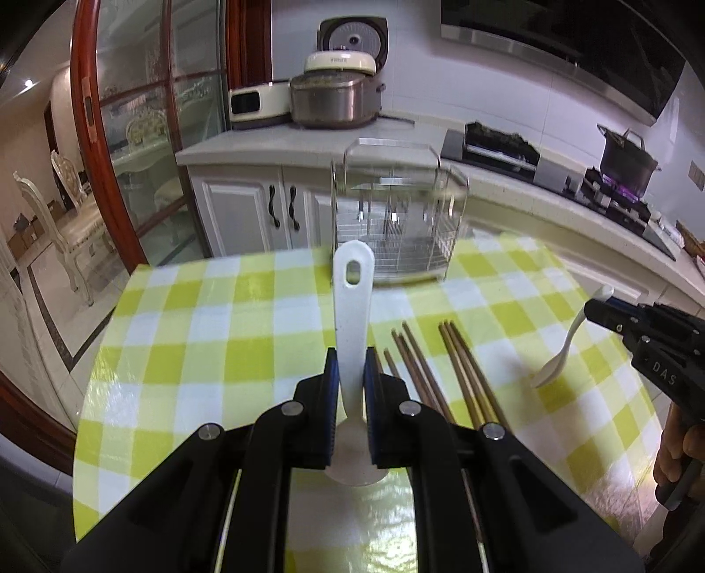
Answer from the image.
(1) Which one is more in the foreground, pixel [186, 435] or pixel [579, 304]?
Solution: pixel [186, 435]
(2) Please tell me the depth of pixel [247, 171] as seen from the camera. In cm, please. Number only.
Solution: 63.9
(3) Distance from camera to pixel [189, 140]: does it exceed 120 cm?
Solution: no
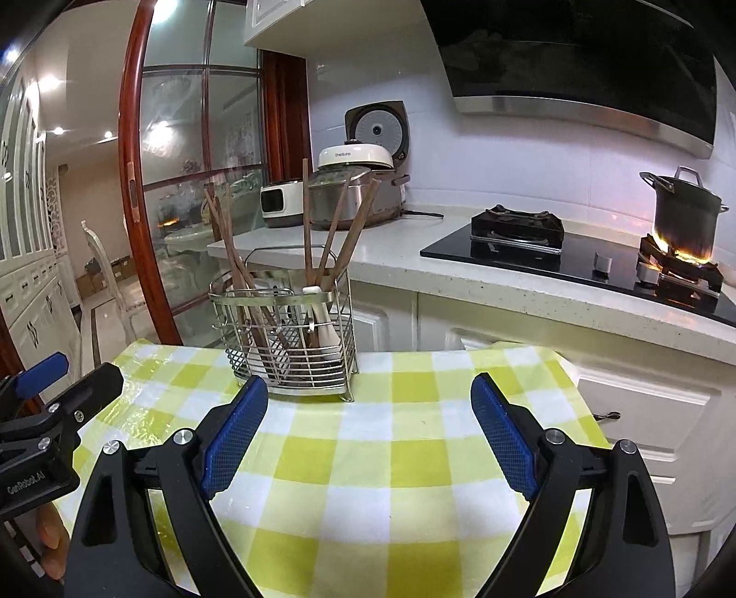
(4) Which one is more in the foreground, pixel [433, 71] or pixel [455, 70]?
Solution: pixel [455, 70]
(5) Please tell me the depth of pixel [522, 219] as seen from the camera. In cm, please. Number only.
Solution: 55.0
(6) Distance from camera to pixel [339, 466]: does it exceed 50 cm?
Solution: no
